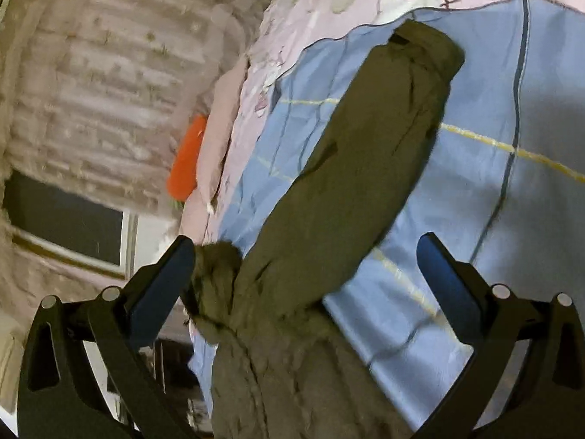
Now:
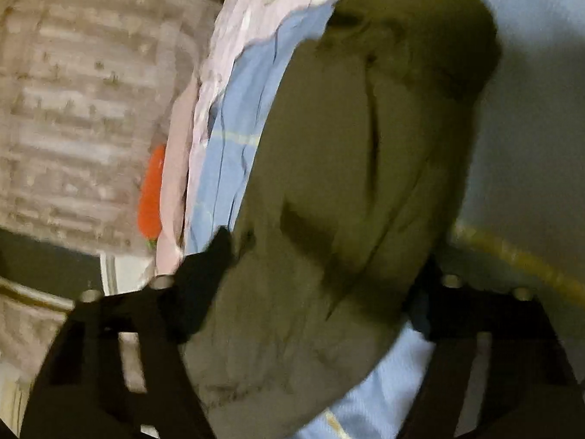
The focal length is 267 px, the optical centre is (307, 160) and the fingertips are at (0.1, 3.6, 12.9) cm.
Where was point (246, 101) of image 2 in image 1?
[316, 79]
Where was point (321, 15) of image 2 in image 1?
[384, 32]
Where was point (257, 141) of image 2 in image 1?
[337, 99]
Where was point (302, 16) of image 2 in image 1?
[368, 29]
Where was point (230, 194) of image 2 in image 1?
[298, 139]
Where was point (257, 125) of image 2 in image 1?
[331, 93]
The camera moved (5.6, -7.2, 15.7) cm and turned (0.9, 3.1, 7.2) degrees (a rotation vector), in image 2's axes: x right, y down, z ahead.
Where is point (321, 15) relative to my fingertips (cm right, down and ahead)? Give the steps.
In image 1: (384, 32)
Lens distortion: too large to triangulate
Depth by eye ~ 20.3 cm
Right of the camera ~ 1.3 cm
Down from the camera ~ -12.3 cm
From the fingertips = (right, down, depth) - fingertips = (1.3, -12.3, 20.3) - (0.1, 3.6, 12.9) = (1.2, -15.9, 7.4) cm
Between the fingers? no
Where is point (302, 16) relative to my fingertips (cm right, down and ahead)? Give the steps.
In image 1: (368, 29)
Lens distortion: too large to triangulate
Depth by eye ~ 23.6 cm
Right of the camera ~ -0.5 cm
Down from the camera ~ -14.2 cm
From the fingertips = (right, down, depth) - fingertips = (-0.5, -14.2, 23.6) - (0.1, 3.6, 12.9) = (-0.6, -17.8, 10.7) cm
Between the fingers? no
